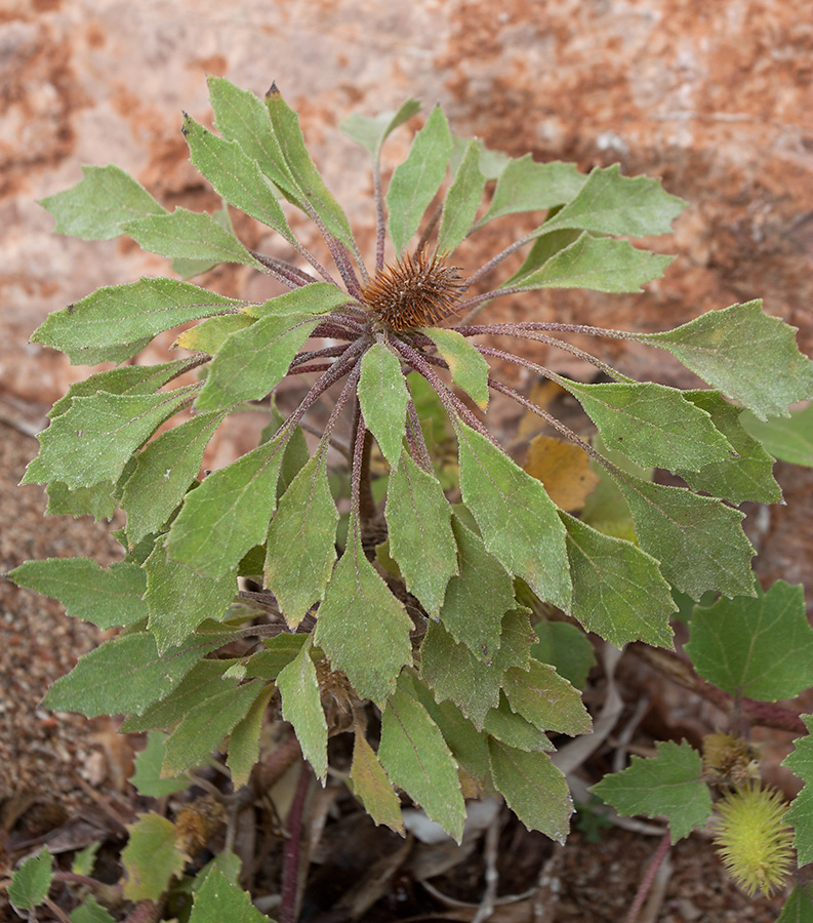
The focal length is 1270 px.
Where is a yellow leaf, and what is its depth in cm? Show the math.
Location: (561, 471)
Edges: (535, 438), (583, 505)
Size in the image = √((583 - 535)² + (505 - 438)²) = 82 px
True size ≈ 2.1 cm
Distance = focal length × true size / size in the image = 1270 × 2.1 / 82 = 32.5 cm
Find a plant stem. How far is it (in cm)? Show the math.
Location: (540, 338)
Edges: (452, 328), (631, 379)
Size in the image = √((631 - 452)² + (379 - 328)²) = 186 px
True size ≈ 4.2 cm
Distance = focal length × true size / size in the image = 1270 × 4.2 / 186 = 28.7 cm
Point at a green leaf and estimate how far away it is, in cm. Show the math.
Location: (127, 319)
Edges: (33, 342), (244, 303)
Size in the image = √((244 - 33)² + (342 - 303)²) = 215 px
True size ≈ 4.6 cm
Distance = focal length × true size / size in the image = 1270 × 4.6 / 215 = 27.2 cm
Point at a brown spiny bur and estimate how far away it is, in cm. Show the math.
Location: (414, 291)
Edges: (366, 304), (462, 280)
Size in the image = √((462 - 366)² + (304 - 280)²) = 99 px
True size ≈ 2.1 cm
Distance = focal length × true size / size in the image = 1270 × 2.1 / 99 = 26.9 cm
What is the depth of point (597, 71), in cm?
39.6
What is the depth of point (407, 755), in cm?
26.3
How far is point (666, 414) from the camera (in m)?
0.260
